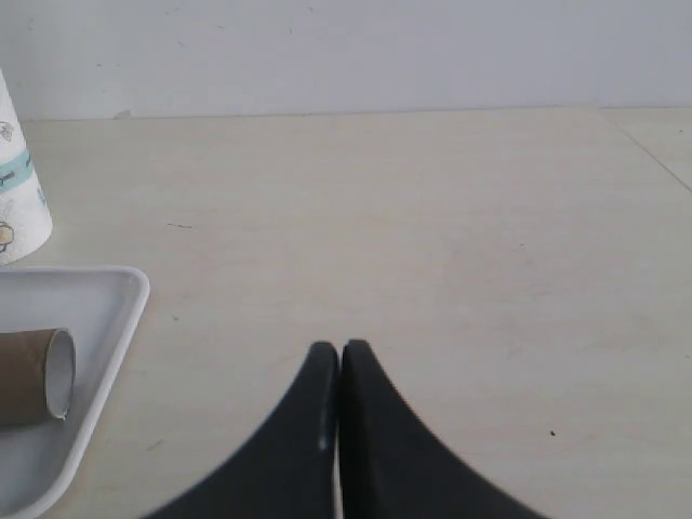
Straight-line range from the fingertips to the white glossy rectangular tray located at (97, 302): three hundred seven millimetres.
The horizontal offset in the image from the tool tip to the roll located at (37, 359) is one hundred fifty-two millimetres left.
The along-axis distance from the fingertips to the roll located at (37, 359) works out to one hundred thirty-one millimetres.
